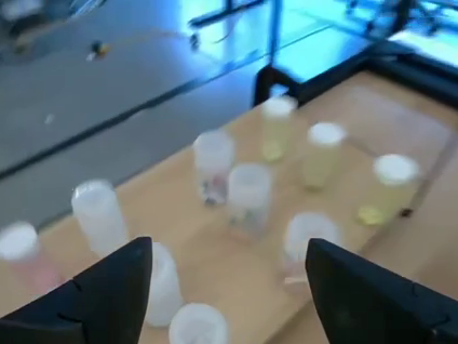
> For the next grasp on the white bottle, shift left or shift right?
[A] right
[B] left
B
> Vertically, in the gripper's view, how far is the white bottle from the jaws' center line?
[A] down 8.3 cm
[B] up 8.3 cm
A
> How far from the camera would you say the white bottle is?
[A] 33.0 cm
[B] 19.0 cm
B
